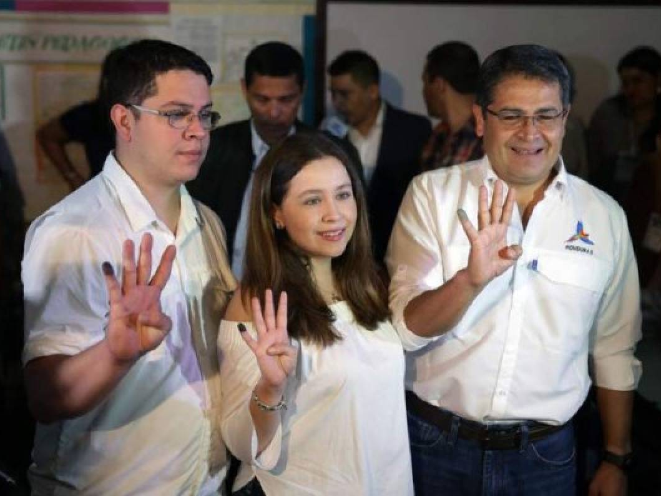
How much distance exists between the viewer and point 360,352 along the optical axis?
1822 millimetres

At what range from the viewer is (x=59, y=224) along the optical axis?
1671 mm

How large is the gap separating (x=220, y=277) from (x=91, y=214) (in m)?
0.36

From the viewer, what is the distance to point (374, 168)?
3.79 metres

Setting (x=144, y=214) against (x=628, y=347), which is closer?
(x=144, y=214)

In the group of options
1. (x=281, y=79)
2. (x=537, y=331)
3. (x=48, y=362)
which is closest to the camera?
(x=48, y=362)

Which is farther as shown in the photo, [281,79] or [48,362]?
[281,79]

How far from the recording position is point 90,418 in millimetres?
1719

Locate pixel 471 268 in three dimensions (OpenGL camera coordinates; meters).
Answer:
(0.29, -0.04, -1.79)

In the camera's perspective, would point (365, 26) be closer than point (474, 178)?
No

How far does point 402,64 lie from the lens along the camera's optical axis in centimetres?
428

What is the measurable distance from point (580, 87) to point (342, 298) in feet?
9.71

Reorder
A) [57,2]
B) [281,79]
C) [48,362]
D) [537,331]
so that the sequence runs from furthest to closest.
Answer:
1. [57,2]
2. [281,79]
3. [537,331]
4. [48,362]

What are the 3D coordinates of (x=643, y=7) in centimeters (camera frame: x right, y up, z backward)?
(157, 121, -434)

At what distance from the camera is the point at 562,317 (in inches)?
78.9

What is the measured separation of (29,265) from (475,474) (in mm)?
1098

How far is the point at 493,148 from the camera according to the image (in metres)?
2.05

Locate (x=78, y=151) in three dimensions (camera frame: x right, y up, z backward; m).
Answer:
(-1.26, 0.48, -4.31)

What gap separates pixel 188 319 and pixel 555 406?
0.87 m

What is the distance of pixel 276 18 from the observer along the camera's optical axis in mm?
4189

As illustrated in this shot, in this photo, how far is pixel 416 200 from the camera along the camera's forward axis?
2.08 metres

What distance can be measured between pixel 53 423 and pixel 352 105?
2.51 meters

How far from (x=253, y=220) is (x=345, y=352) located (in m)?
0.36
